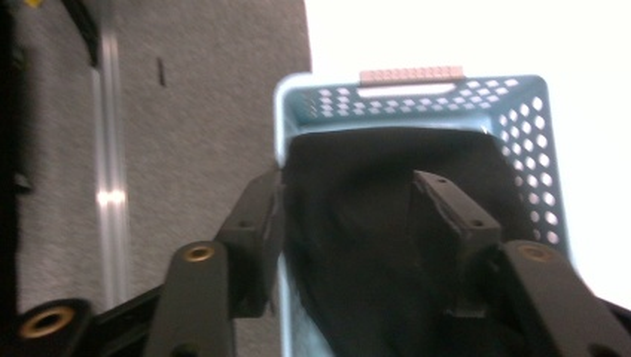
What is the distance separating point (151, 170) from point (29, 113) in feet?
1.452

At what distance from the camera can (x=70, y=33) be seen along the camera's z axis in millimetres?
1042

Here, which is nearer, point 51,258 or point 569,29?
point 569,29

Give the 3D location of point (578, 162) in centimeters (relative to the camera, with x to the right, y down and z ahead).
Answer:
(25.7, -1.6, 31.4)

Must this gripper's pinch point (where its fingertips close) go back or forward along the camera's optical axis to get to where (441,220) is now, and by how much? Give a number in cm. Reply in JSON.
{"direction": "back", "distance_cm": 3.2}

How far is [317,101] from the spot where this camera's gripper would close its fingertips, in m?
0.177

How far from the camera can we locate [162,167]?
3.316 feet

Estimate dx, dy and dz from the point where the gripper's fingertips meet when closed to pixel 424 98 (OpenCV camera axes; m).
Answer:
(0.086, -0.077, 0.168)

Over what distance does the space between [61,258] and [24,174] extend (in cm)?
29.3

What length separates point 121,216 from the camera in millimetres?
995

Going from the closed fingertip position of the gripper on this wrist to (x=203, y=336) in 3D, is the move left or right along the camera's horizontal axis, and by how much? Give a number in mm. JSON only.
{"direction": "left", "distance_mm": 27}

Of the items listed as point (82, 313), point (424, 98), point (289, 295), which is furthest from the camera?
point (424, 98)

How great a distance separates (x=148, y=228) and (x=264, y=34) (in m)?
0.712

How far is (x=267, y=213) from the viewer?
8.1cm

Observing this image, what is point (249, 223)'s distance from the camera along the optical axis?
0.249 ft

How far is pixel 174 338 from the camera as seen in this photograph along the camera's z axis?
49 millimetres

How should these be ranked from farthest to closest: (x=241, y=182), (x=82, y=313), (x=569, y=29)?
(x=241, y=182) → (x=569, y=29) → (x=82, y=313)

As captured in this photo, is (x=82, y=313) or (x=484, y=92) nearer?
(x=82, y=313)

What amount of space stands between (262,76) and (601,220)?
914 millimetres

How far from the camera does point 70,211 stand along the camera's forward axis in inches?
39.59

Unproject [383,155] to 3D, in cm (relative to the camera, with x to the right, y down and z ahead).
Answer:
(5.9, -2.0, 28.4)

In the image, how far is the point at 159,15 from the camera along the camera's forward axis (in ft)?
3.433

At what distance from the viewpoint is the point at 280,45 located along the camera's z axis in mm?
1028

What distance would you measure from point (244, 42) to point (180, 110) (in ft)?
0.979

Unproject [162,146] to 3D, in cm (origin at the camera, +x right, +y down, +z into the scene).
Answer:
(-48.2, -10.2, 101.5)

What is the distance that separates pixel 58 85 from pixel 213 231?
69.2 cm

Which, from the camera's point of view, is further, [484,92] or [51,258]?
[51,258]
